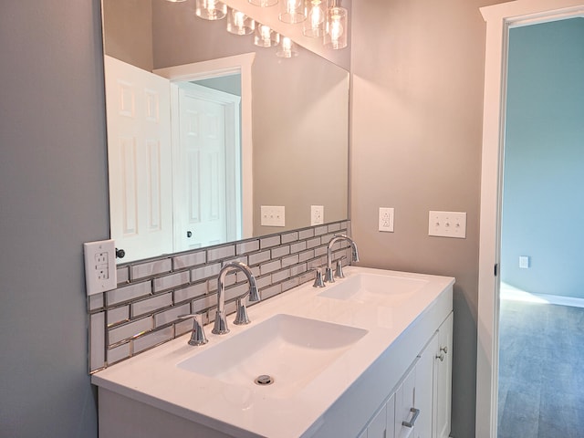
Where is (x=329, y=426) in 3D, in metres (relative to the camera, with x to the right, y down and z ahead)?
(0.08, 0.42, 0.88)

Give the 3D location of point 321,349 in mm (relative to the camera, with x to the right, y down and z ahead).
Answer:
(91, 402, 1337)

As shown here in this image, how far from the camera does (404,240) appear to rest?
2.15m

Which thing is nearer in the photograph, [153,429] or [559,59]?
[153,429]

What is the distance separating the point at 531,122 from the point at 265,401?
4.92 metres

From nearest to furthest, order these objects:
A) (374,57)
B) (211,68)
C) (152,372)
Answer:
(152,372) < (211,68) < (374,57)

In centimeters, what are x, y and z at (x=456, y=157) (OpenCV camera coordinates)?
(76, -28, 201)

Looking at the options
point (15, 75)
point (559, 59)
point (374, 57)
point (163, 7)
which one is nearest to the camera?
point (15, 75)

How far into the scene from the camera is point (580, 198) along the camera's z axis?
451 centimetres

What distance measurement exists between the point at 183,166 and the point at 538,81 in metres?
4.72

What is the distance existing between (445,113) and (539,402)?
73.4 inches

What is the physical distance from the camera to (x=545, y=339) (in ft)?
12.1

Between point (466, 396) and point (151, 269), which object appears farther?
point (466, 396)

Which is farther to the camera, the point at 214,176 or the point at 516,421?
the point at 516,421

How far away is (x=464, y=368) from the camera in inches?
80.5

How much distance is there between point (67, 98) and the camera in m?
0.93

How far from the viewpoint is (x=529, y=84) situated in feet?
15.6

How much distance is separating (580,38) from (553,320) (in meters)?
2.84

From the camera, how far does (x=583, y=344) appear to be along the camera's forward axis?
356 centimetres

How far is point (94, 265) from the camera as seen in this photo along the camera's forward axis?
0.98 metres

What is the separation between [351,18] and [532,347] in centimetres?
293

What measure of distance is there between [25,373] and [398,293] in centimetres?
151

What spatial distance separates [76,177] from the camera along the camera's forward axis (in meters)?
0.95
